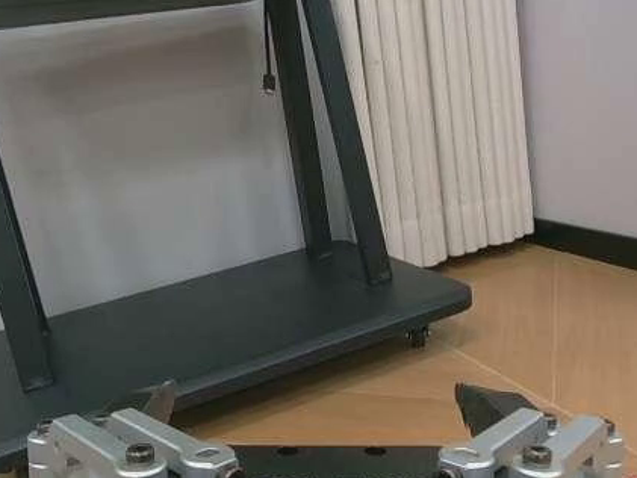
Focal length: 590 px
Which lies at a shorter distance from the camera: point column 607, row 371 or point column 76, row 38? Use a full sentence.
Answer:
Of point column 607, row 371 and point column 76, row 38, the camera is closer to point column 607, row 371.
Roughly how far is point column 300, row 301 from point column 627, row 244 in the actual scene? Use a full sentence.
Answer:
The Euclidean distance from point column 300, row 301 to point column 627, row 244 measures 61.6 cm.
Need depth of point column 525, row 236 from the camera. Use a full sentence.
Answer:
Measured from the camera, point column 525, row 236 is 131.9 cm away.
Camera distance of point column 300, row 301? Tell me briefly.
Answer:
Point column 300, row 301 sits 91.9 cm from the camera.
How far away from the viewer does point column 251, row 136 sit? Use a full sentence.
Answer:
The distance from the camera to point column 251, row 136 comes out to 115.1 cm.
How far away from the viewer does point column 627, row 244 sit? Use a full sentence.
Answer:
The range from the camera to point column 627, row 244 is 109.3 cm.
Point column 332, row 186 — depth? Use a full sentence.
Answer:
The range from the camera to point column 332, row 186 is 116.8 cm.
